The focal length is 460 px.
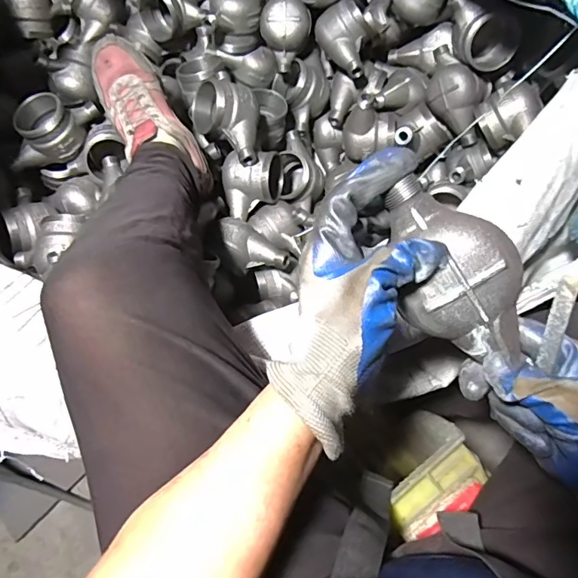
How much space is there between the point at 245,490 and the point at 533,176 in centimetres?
41.5

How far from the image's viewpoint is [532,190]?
0.46 metres

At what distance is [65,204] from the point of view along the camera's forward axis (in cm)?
70.8

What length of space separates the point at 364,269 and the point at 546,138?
0.37 meters

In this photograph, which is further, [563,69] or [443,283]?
[563,69]

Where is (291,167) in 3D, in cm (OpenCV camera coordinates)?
(0.5, -21.1, 80.3)

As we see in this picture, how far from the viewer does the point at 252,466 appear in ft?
0.85

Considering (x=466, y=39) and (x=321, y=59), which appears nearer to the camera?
(x=466, y=39)

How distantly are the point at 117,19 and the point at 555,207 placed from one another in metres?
0.82

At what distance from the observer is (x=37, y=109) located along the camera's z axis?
67.1 centimetres

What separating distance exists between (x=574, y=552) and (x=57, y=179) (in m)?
0.81

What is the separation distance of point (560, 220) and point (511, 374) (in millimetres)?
281

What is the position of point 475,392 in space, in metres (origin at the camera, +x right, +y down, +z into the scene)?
(0.130, 0.072, 0.320)

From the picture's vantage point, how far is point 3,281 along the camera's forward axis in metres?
0.43

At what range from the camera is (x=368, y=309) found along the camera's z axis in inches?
9.75

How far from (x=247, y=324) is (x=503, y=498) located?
280 millimetres

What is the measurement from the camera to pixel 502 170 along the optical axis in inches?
19.82

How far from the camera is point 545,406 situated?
0.29 m

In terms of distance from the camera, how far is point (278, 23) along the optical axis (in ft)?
2.36

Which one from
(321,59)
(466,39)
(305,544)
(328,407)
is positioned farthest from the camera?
(321,59)

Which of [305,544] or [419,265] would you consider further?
[305,544]

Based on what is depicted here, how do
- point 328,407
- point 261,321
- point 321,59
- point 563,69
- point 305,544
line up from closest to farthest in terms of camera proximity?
point 328,407 → point 305,544 → point 261,321 → point 563,69 → point 321,59

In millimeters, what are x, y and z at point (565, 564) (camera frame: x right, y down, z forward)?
(207, 206, 346)
